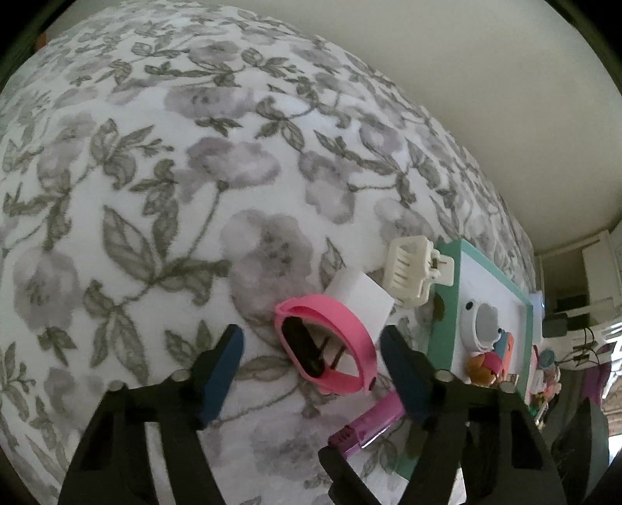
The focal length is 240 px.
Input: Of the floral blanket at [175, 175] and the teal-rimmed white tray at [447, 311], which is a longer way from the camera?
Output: The teal-rimmed white tray
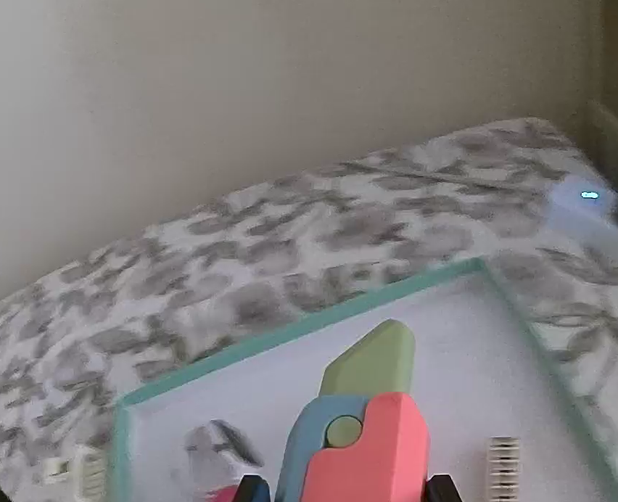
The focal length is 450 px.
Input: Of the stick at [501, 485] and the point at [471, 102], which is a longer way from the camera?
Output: The point at [471, 102]
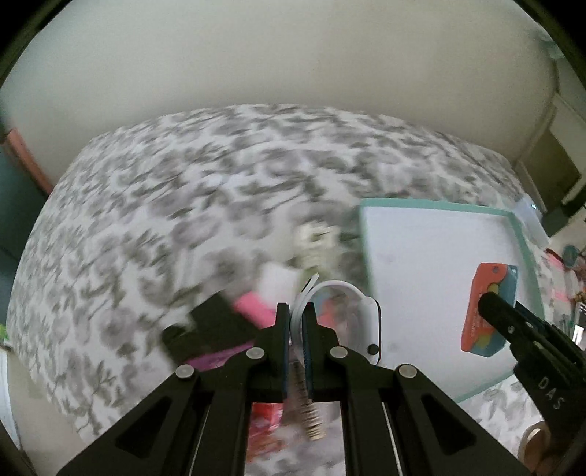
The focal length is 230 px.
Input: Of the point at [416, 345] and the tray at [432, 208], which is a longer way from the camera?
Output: The tray at [432, 208]
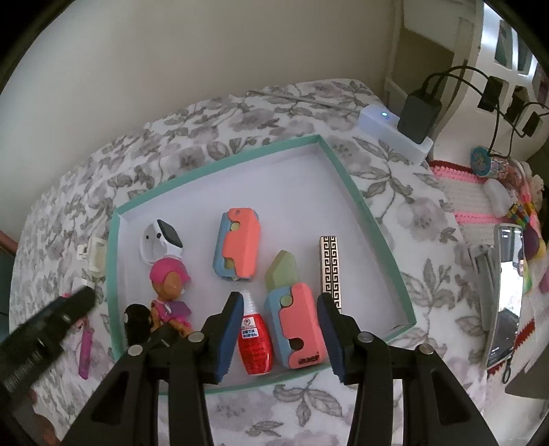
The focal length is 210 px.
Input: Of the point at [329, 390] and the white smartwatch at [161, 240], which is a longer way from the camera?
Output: The white smartwatch at [161, 240]
